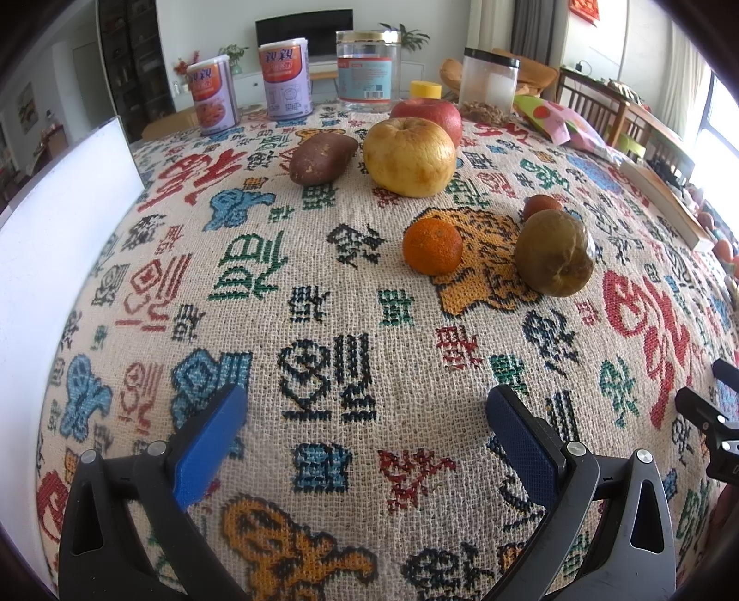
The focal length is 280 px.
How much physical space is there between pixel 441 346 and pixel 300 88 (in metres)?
0.360

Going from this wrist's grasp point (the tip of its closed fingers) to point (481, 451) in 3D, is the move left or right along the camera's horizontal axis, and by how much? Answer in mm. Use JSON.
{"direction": "right", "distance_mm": 45}

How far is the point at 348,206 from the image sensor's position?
0.598ft

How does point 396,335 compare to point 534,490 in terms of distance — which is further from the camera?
point 396,335

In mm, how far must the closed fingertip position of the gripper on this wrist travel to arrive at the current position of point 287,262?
77

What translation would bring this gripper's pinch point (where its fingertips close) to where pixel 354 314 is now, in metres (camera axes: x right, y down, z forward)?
(-0.005, -0.031, 0.002)

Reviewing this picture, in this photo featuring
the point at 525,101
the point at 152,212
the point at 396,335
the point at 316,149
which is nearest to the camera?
the point at 396,335

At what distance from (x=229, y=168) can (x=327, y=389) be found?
0.239 meters

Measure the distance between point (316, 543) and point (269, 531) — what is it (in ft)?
0.059

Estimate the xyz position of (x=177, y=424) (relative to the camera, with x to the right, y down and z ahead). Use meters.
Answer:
(-0.084, 0.053, 0.099)

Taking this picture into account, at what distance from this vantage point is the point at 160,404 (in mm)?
103

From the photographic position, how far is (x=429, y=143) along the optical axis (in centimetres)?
15.4

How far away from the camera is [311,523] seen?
0.262 feet

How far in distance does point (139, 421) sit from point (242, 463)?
0.061 meters

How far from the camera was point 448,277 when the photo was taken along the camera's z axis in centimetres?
14.6

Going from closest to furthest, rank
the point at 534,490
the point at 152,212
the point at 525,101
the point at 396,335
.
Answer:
the point at 534,490
the point at 396,335
the point at 152,212
the point at 525,101

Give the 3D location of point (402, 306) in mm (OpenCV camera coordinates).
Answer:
(18, 0, 137)

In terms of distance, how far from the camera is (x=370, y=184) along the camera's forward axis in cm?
20.3

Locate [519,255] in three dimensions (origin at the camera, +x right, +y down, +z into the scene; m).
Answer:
(0.083, -0.027, 0.135)

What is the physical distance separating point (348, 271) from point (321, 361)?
5.2 cm

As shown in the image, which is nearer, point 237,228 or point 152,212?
point 237,228

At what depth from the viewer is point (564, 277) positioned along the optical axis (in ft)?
0.385

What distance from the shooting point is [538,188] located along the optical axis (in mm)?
214

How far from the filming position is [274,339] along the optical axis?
12.5cm

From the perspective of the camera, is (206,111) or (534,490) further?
(206,111)

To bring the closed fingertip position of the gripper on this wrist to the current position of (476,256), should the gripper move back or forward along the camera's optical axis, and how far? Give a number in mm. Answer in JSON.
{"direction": "forward", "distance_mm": 25}

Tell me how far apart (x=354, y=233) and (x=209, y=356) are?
0.348 ft
